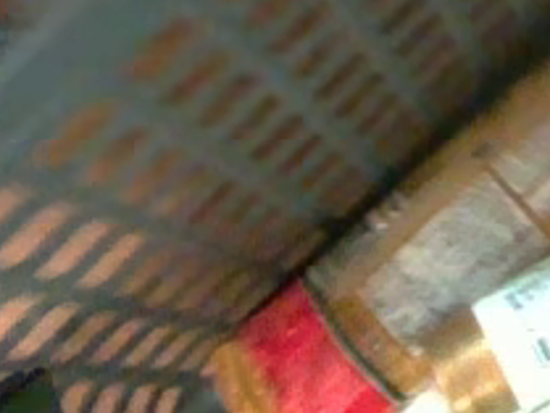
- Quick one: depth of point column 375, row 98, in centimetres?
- About 36.8 centimetres.
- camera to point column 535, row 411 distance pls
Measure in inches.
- 15.0 inches, roughly.
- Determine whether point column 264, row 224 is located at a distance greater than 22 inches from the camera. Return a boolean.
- False
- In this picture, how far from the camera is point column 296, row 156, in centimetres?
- 36.2 centimetres.
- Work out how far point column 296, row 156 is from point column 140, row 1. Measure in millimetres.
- 124 millimetres or so.
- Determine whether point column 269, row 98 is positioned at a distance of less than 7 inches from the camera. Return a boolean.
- False
